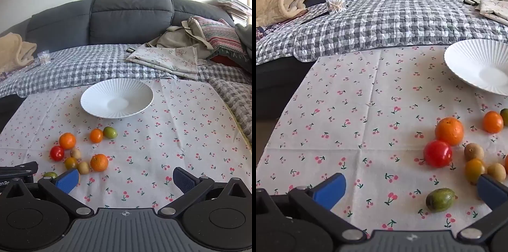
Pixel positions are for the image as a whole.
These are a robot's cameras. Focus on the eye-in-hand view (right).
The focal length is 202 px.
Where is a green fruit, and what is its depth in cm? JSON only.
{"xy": [440, 200], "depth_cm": 21.7}
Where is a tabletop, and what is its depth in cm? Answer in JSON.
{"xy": [365, 97], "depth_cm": 37.2}
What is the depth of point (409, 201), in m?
0.24
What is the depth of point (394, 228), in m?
0.22
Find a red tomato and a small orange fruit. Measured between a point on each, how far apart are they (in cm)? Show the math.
Red tomato: at (437, 153), depth ≈ 25.5 cm
Small orange fruit: at (493, 122), depth ≈ 28.8 cm
Gap across the image ≈ 9.8 cm
Depth gap = 28.8 - 25.5 = 3.3 cm
Total distance = √(gap across the image² + depth gap²) = √(9.8² + 3.3²) = 10.3 cm
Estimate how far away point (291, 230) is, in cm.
5.5
